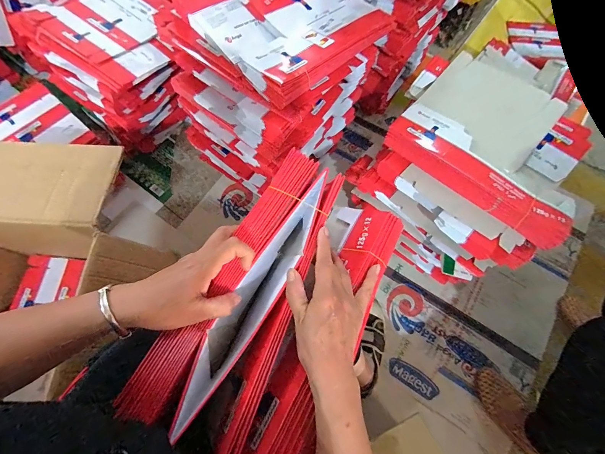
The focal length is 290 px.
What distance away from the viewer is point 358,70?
0.615 m

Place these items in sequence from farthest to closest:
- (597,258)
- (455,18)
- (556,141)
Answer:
(455,18)
(597,258)
(556,141)

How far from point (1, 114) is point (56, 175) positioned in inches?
19.40

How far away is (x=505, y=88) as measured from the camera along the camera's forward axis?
61.5 cm

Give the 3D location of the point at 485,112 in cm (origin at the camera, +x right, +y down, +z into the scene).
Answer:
(39.2, -24.5, 61.5)

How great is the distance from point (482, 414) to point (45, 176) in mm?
1177

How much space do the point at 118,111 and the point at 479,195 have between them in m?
0.970

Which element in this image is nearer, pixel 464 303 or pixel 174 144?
pixel 464 303

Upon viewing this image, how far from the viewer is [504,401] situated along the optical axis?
0.749m

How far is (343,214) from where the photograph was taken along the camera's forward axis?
0.445 m

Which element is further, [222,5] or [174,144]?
[174,144]

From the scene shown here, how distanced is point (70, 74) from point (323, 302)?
103.5 centimetres

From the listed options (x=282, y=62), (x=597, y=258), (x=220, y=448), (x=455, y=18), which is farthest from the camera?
(x=455, y=18)

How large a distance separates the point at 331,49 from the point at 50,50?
81.5 centimetres

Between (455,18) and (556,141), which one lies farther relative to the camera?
(455,18)

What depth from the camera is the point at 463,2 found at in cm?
101.9

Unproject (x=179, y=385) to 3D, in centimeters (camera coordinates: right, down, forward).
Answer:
(-12.5, 16.1, 29.2)

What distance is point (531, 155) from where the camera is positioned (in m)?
0.576

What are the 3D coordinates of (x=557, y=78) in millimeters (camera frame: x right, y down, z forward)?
(845, -493, 952)

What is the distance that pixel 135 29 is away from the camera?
0.868 m

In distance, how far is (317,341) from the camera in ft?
0.939

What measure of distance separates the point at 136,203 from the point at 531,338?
4.126 ft

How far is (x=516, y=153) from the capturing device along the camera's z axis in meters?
0.584
